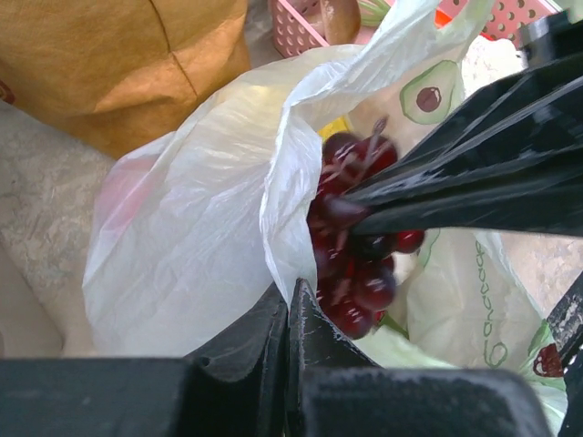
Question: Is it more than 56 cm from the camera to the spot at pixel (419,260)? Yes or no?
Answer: no

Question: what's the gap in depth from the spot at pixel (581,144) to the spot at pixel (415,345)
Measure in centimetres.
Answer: The spot at pixel (415,345) is 20.1 cm farther back.

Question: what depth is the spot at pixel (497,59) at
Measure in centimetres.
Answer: Roughly 33.6 cm from the viewpoint.

